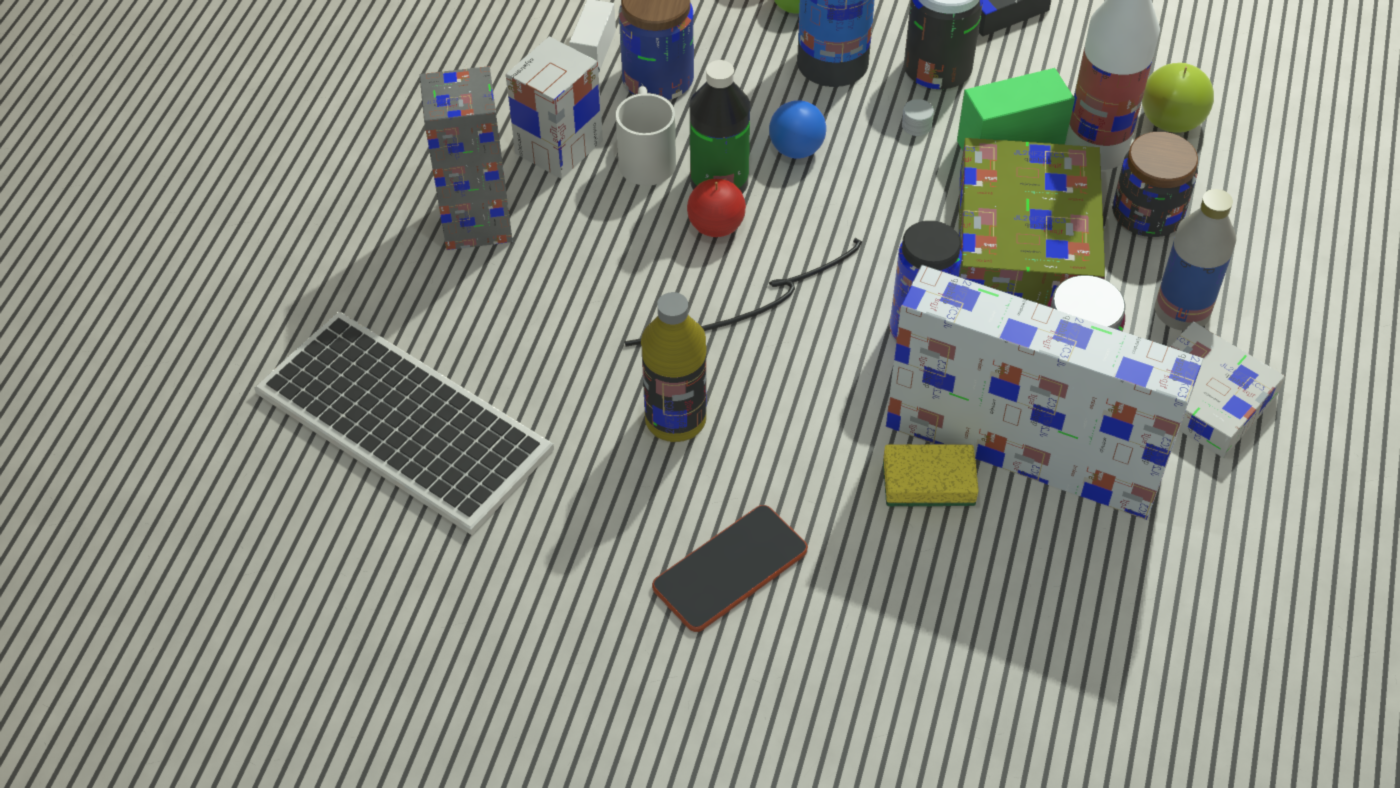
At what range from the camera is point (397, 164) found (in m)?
2.14

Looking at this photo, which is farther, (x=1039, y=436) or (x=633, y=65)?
(x=633, y=65)

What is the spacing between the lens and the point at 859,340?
6.484 ft

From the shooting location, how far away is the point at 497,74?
2.23 metres

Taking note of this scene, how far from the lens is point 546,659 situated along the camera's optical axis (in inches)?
68.64

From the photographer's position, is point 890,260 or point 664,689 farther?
point 890,260

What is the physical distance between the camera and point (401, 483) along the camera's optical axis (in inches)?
72.89

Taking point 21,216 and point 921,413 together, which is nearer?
point 921,413

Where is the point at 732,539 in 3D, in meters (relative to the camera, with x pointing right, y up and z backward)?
(0.032, -0.144, -1.814)

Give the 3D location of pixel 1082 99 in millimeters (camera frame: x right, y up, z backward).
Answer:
(432, 333, -2065)

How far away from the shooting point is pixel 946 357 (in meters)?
1.78

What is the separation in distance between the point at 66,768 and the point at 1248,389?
1218mm

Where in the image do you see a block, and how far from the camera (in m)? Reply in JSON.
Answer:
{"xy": [1018, 110], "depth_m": 2.068}

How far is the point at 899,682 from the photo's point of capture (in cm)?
172.7

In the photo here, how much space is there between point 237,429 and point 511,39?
25.45 inches

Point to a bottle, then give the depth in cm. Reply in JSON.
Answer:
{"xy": [719, 129], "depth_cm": 200.7}

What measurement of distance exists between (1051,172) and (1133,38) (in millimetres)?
171

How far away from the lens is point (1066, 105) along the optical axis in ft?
6.85

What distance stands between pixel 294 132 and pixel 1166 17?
1083mm
